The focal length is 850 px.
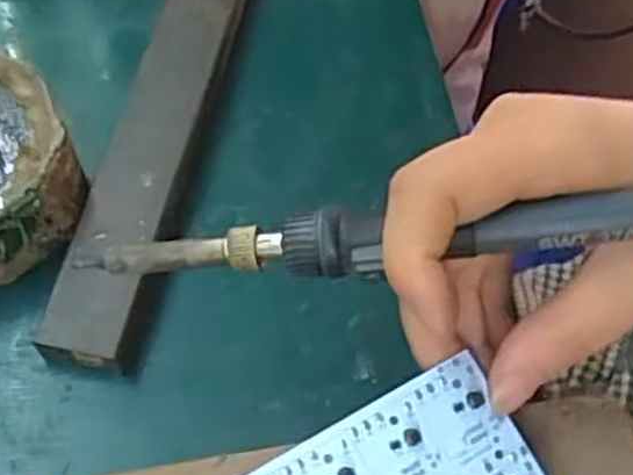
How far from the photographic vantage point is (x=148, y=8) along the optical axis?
367 mm

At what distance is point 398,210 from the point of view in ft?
0.710

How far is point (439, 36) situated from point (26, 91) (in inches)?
22.77

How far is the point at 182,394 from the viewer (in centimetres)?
28.6

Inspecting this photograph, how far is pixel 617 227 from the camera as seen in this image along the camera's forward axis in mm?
221

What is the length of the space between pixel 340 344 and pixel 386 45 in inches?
5.44

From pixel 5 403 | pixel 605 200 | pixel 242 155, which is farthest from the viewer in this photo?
pixel 242 155

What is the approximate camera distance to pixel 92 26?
0.363m

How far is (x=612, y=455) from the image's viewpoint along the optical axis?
268 millimetres

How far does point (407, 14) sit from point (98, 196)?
0.157 metres

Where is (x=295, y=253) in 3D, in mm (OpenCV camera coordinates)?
(-6, 5, 234)

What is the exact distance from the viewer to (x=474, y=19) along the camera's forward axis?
2.666 ft

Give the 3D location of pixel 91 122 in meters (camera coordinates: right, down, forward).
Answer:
(-0.090, -0.046, 0.337)

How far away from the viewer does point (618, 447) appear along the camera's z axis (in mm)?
269

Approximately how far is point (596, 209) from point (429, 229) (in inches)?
1.75

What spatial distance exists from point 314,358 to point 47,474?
0.097m

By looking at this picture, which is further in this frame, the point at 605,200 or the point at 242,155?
the point at 242,155

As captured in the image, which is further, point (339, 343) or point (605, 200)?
point (339, 343)

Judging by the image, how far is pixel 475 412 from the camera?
0.239 meters

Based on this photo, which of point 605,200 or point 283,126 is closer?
point 605,200

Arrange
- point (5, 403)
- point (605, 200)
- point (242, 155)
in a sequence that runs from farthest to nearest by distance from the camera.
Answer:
1. point (242, 155)
2. point (5, 403)
3. point (605, 200)

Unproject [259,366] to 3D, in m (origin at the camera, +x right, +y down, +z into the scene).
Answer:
(-0.020, 0.045, 0.292)
